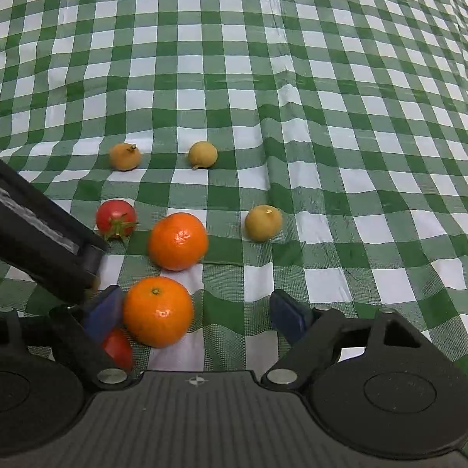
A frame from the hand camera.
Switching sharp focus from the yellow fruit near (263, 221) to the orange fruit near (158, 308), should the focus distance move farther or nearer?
nearer
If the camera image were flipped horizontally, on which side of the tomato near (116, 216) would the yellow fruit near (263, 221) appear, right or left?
left
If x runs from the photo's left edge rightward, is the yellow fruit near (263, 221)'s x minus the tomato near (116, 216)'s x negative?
no
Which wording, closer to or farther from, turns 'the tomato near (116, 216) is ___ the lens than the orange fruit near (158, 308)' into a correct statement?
farther from
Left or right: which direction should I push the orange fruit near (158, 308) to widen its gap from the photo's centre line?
left
